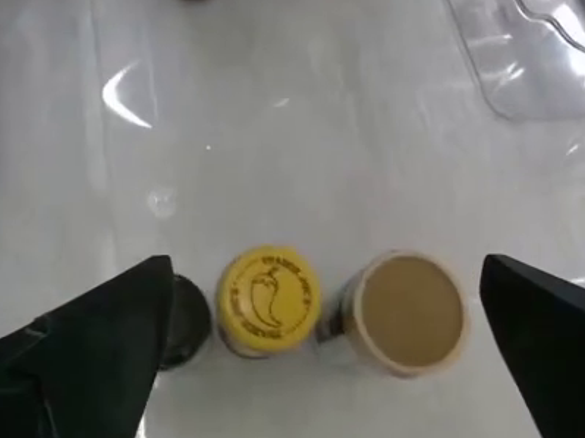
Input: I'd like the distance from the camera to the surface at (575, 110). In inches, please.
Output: Roughly 16.8 in.
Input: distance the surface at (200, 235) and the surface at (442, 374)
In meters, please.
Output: It comes to 0.194 m.
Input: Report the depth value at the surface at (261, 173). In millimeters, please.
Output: Estimated at 363 mm.
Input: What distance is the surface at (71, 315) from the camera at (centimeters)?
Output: About 7.5 cm.
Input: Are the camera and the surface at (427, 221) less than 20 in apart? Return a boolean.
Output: True
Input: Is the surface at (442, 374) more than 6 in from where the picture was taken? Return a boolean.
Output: True
